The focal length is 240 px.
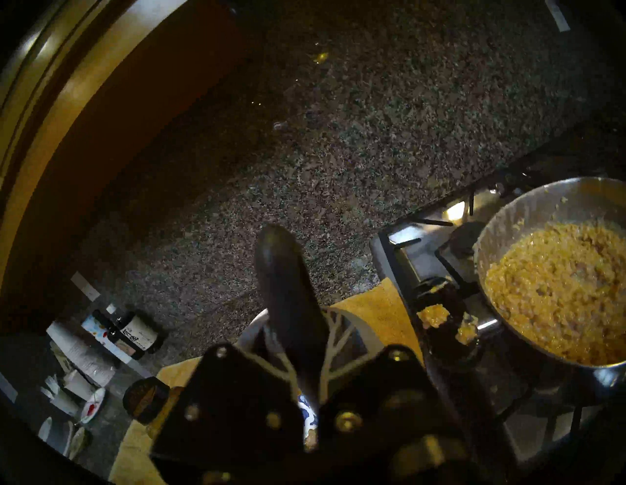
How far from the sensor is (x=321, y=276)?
554 mm

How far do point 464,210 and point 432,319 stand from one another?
340 millimetres

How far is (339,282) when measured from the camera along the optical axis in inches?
19.67

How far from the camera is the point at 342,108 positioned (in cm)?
45.7

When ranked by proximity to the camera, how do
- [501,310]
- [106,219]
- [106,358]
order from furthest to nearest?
[106,358]
[106,219]
[501,310]

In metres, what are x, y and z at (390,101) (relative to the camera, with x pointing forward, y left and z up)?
(0.449, -0.163, 0.279)

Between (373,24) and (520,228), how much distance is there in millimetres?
437

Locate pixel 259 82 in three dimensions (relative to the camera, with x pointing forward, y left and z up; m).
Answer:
(0.435, 0.097, 0.307)

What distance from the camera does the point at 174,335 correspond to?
28.53 inches

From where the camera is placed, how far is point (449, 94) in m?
0.436

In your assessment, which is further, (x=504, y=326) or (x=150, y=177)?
(x=150, y=177)

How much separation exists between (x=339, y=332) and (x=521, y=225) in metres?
0.253

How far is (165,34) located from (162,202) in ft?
1.410

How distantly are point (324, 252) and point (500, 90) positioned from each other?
1.806 ft

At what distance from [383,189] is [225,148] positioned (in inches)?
14.14

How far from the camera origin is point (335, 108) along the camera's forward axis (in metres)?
0.458

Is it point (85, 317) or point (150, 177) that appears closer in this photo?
point (150, 177)

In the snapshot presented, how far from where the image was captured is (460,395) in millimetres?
206

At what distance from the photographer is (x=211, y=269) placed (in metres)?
0.641

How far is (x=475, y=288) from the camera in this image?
17.5 centimetres

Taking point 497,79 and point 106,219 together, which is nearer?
point 497,79

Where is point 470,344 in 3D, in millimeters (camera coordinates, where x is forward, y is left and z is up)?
(136, -102, -65)

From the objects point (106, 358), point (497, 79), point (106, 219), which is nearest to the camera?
point (497, 79)
